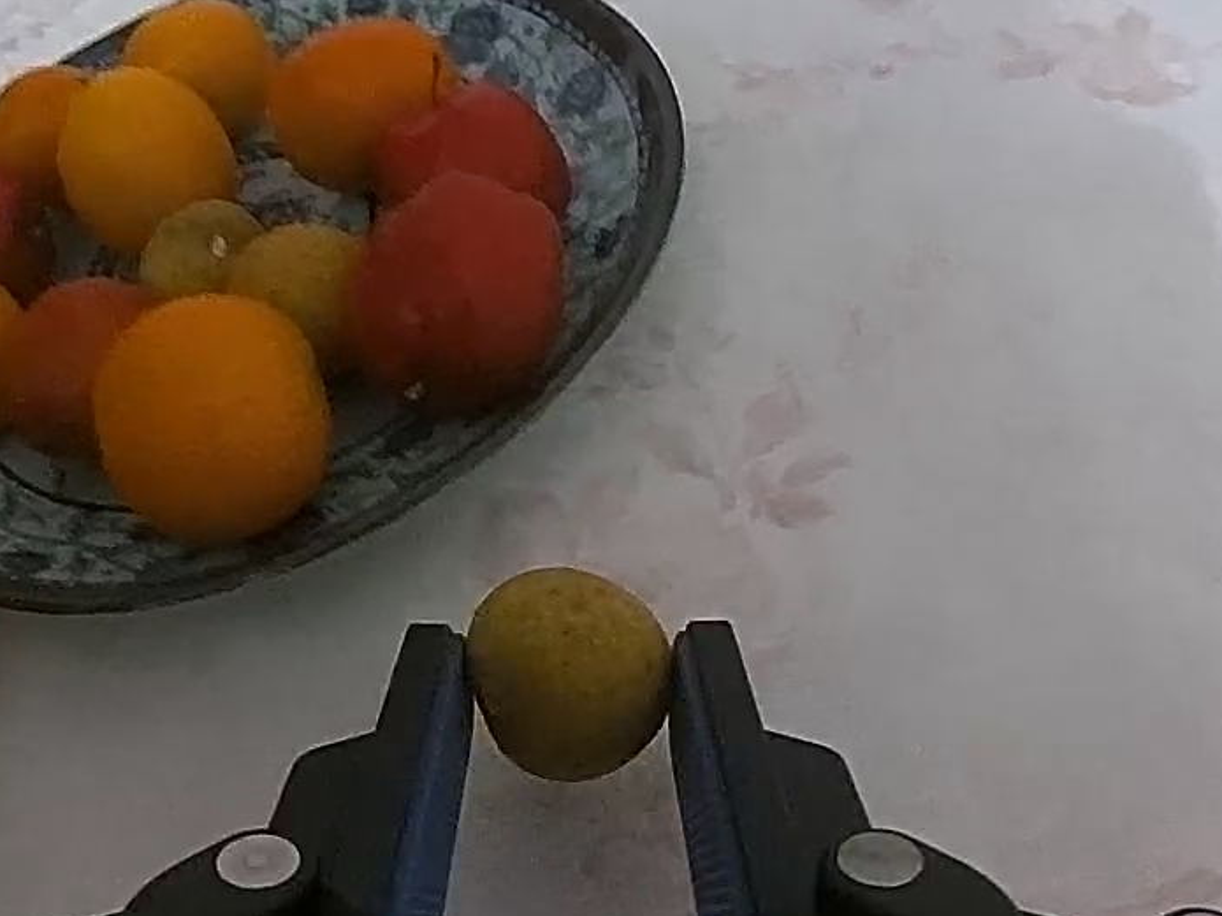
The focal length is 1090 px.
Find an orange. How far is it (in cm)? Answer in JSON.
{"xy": [206, 398], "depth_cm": 13.7}
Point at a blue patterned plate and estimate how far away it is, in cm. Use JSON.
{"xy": [2, 526], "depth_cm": 16.2}
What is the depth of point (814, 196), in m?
0.195
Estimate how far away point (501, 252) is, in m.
0.147
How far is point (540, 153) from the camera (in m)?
0.171
